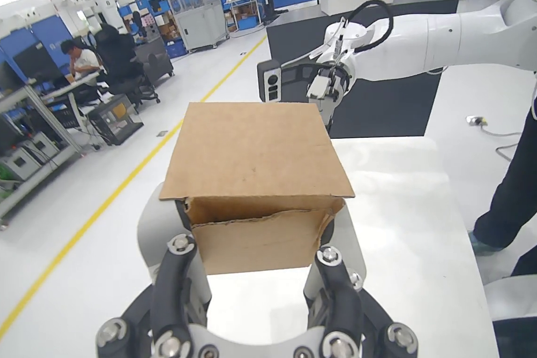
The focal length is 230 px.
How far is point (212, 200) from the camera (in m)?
0.096
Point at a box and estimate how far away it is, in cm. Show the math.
Position in the image: (260, 179)
Edge pixels: (162, 188), (351, 188)
Apparent size = 351 - 162 = 189 px
Real size: about 8.5 cm
Distance from the camera = focal length * real size / apparent size = 230 * 8.5 / 189 = 10.3 cm
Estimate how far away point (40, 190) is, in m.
2.393
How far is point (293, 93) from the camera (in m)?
1.136
